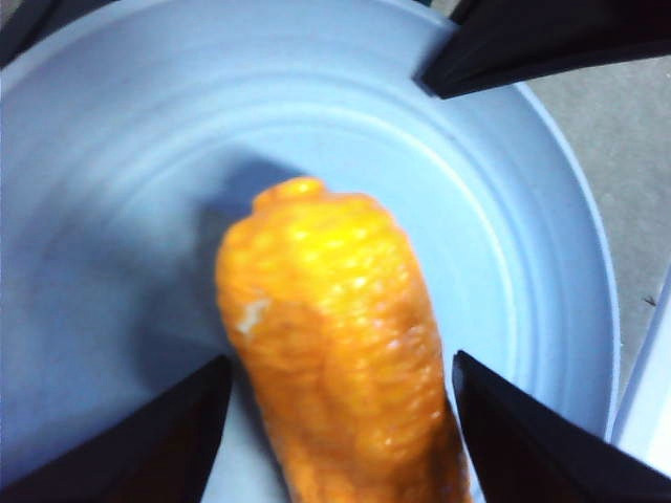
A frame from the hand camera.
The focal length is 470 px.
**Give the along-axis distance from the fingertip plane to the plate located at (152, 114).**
about 2.2 cm

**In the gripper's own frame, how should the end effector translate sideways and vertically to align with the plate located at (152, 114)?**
5.0 cm to the left / 6.1 cm up

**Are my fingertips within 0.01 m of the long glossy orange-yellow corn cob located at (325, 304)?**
no

